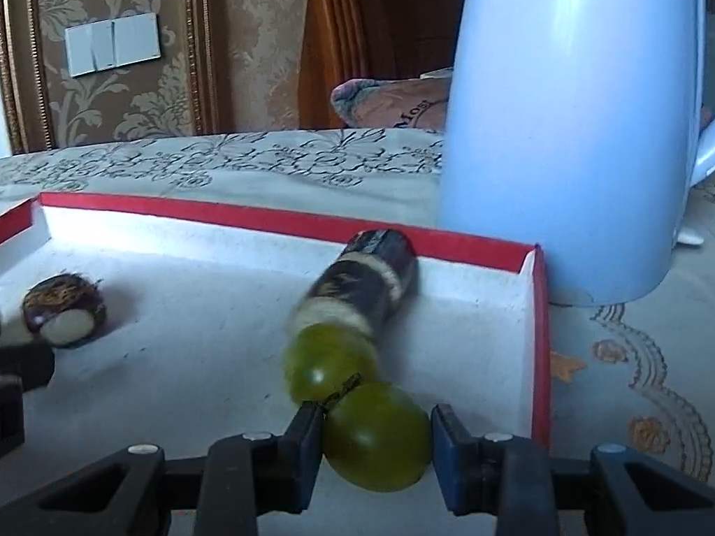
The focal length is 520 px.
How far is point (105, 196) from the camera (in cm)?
28.7
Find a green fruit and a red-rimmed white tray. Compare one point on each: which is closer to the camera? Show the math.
Green fruit: pixel (377, 432), depth ~ 12.9 cm
Red-rimmed white tray: pixel (203, 284), depth ~ 25.9 cm
Depths: 12.9 < 25.9
Answer: green fruit
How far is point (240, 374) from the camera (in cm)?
20.4
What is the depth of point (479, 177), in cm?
26.5
